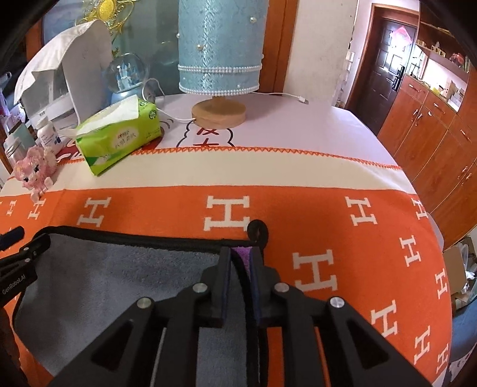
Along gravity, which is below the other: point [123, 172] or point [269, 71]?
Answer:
point [123, 172]
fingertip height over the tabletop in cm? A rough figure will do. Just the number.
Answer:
3
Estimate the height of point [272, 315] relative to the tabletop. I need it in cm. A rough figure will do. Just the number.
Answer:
8
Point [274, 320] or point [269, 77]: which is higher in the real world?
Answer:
point [274, 320]
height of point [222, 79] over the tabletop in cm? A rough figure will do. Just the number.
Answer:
9
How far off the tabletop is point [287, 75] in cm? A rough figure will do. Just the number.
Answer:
6
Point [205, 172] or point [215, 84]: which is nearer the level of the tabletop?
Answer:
point [205, 172]
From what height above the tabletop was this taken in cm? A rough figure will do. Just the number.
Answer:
16
